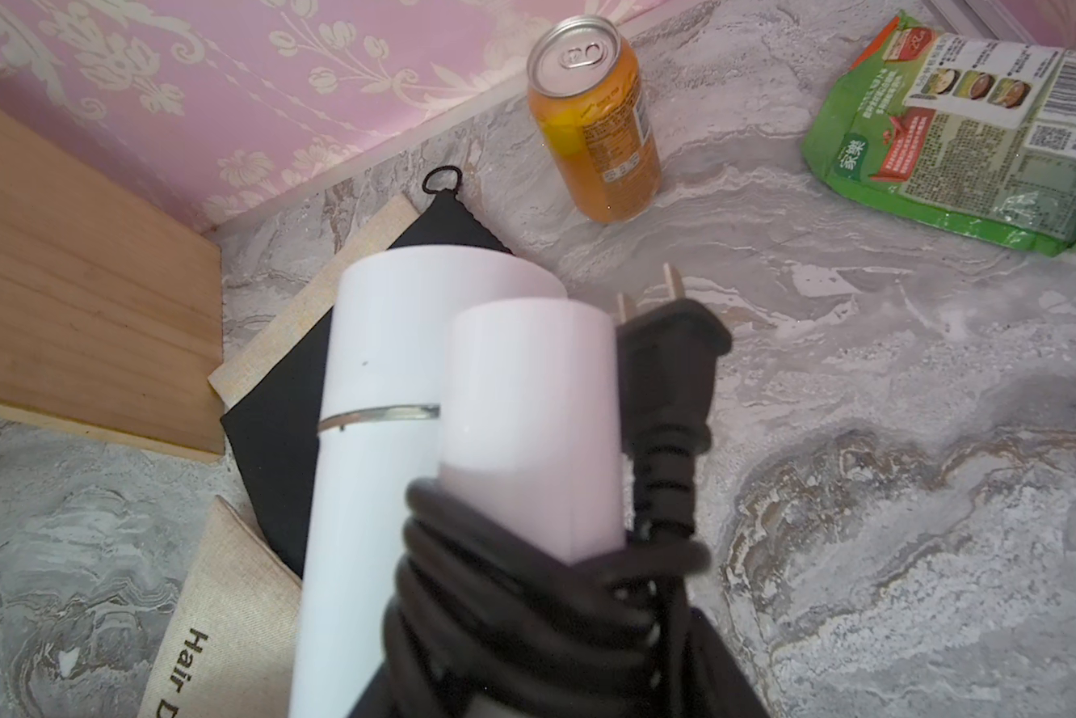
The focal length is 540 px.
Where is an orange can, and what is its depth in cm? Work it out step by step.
Position in the image: (597, 127)
Edges: (541, 131), (646, 109)
Apparent span = √((646 - 541)² + (131 - 109)²) = 107 px
Actual span ≈ 6.0 cm
Depth = focal length × actual span / apparent span = 540 × 6.0 / 107 = 30.3 cm
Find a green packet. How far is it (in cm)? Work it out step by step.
Position in the image: (972, 134)
Edges: (944, 229), (995, 39)
Apparent span = √((995 - 944)² + (229 - 39)²) = 197 px
Actual span ≈ 10.8 cm
Depth = focal length × actual span / apparent span = 540 × 10.8 / 197 = 29.6 cm
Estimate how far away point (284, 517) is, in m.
0.364
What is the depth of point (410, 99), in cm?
49.2
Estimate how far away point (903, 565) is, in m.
0.266
